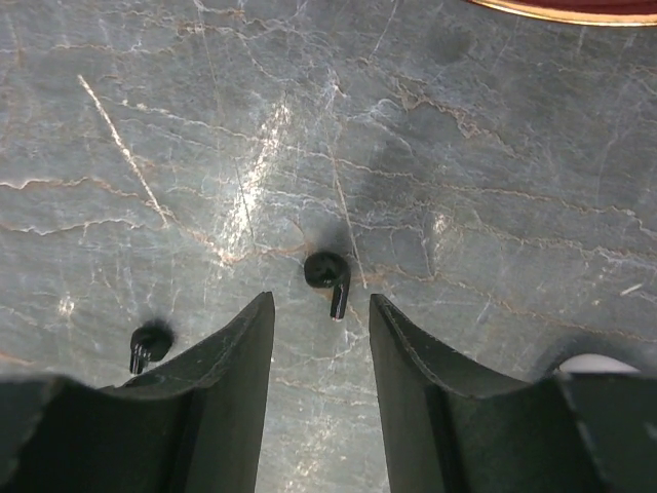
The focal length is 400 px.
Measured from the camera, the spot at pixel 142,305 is 187 mm away.
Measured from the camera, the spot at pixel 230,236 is 171 mm away.
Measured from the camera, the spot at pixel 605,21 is 108 mm away.
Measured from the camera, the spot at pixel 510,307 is 163 mm away.
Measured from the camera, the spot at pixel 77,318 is 195 mm away.
